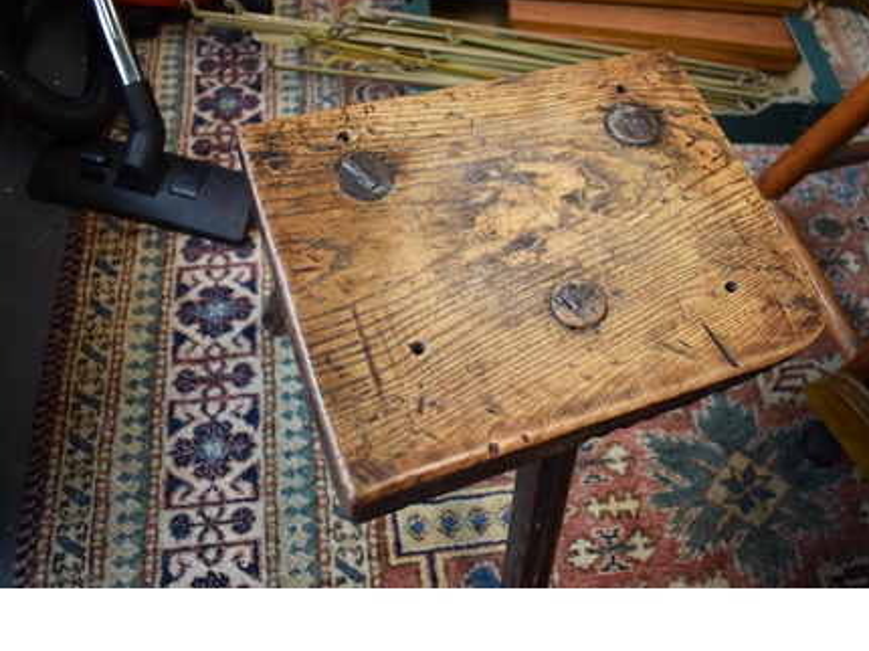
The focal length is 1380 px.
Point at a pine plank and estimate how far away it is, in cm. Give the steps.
Pixel: (496, 259)
Edges: (285, 308), (779, 231)
Apparent size = √((779 − 285)² + (308 − 231)²) = 500 px
Physical size ≈ 39.7 cm
Depth = focal length × physical size ÷ apparent size = 1380 × 39.7 ÷ 500 = 109.6 cm
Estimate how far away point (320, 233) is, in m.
1.093
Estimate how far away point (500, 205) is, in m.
1.130
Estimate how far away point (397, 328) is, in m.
1.061
